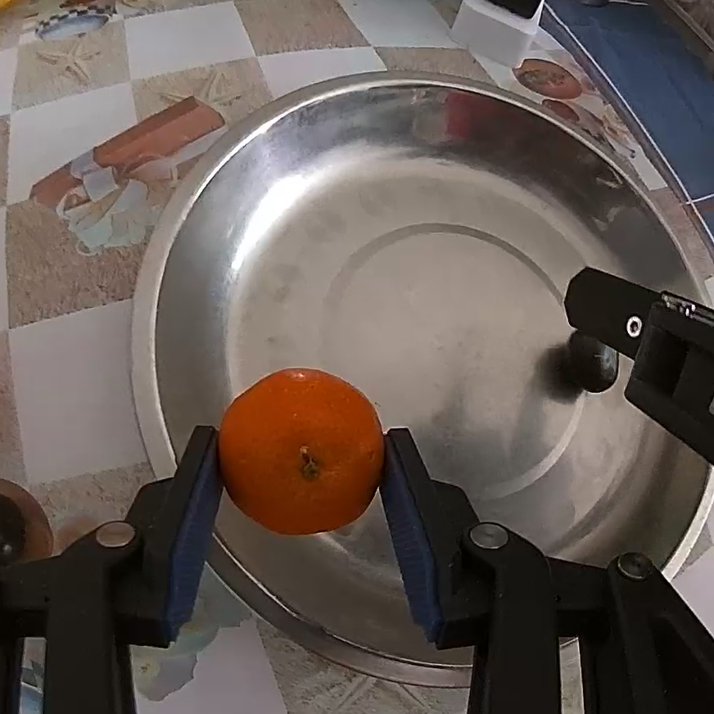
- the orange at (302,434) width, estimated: 3.6 cm
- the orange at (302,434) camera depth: 10.2 cm
